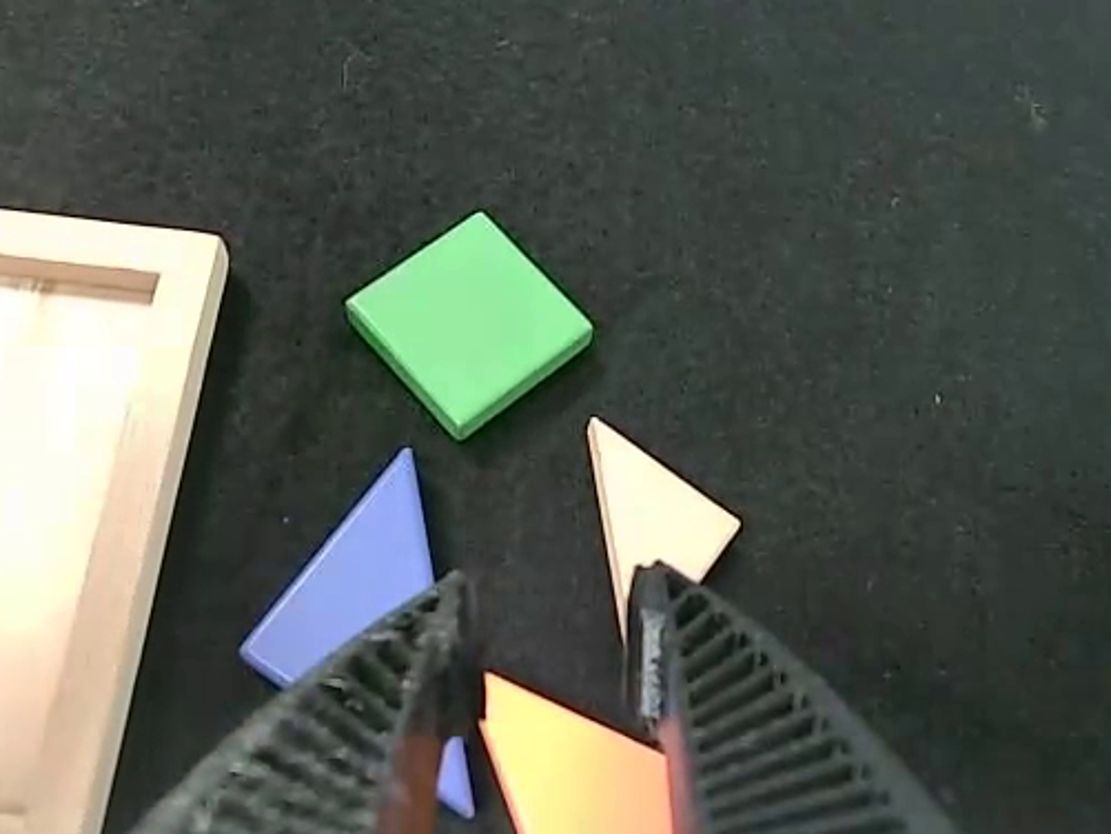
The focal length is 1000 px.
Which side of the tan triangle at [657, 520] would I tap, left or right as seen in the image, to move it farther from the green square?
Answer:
left
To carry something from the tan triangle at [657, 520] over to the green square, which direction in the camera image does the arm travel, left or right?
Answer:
left
